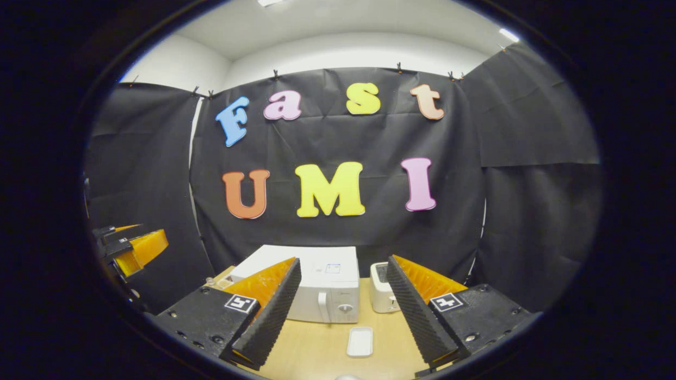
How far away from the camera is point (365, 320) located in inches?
17.81

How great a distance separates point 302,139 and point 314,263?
27.19 inches

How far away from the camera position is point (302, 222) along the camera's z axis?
2.919 ft

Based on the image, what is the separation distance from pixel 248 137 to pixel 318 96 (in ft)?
1.615

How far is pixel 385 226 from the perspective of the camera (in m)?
0.861

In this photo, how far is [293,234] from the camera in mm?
886

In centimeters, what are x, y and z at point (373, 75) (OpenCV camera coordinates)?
(22.2, -81.6, 85.1)

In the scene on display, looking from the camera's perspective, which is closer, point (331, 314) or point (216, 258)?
point (331, 314)

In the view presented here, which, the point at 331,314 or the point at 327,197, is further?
the point at 327,197

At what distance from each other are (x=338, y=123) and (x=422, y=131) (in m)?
0.477

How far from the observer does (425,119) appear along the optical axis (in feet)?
2.756

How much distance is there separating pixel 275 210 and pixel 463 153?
1.137m

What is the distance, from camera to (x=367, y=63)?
85.5 cm

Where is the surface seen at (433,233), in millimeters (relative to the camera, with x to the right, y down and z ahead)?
(537, 274, 843)

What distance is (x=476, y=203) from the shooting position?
31.73 inches

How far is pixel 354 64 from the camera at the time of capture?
0.858 meters

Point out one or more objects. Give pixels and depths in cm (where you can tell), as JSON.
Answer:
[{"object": "white microwave", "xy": [318, 283], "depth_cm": 41.1}, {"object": "toaster", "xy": [382, 294], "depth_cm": 45.5}, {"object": "counter", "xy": [313, 354]}, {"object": "white tray", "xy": [359, 341]}]
